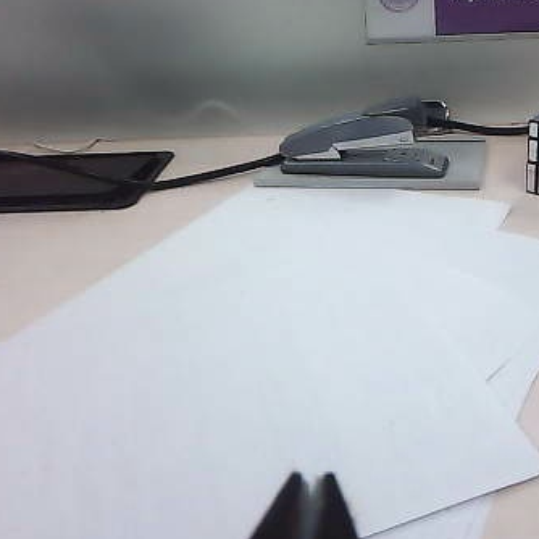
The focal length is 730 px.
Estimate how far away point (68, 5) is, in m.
0.663
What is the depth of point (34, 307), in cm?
45.1
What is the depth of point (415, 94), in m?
0.663
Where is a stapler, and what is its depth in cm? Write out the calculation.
Pixel: (371, 142)
Edge pixels: (363, 110), (363, 175)
Apparent size = 175 − 110 = 65 px
Actual size ≈ 5.2 cm
Distance = focal length × actual size ÷ apparent size = 730 × 5.2 ÷ 65 = 58.4 cm
